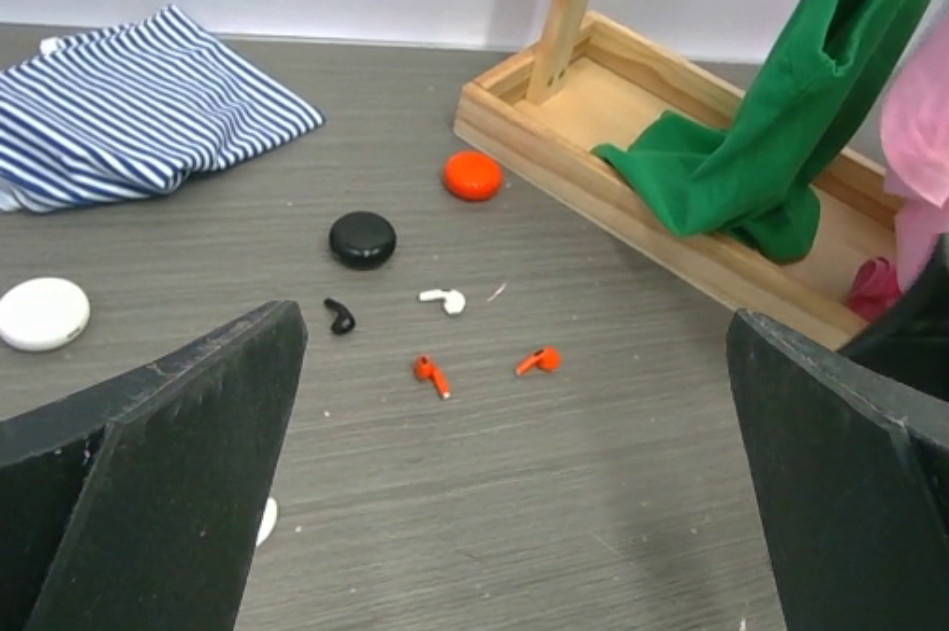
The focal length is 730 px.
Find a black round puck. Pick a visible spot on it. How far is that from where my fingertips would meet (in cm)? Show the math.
Where the fingertips would meet: pixel (512, 320), depth ≈ 14.9 cm
Black round puck: pixel (363, 241), depth ≈ 53.2 cm
Ahead = object depth - fingertip depth = 53.2 - 14.9 = 38.3 cm
Right of the fingertips ≈ -11.4 cm
Down from the fingertips ≈ -1.3 cm
Straight-line distance = sqrt(ahead^2 + right^2 + down^2) = sqrt(38.3^2 + (-11.4)^2 + (-1.3)^2) = 40.0 cm
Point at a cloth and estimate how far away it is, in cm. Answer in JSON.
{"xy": [126, 111], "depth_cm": 55.6}
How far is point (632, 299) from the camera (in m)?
0.58
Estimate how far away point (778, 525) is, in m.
0.12
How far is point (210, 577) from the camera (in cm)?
10.5
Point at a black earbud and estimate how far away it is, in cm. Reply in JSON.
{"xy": [346, 322], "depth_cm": 49.4}
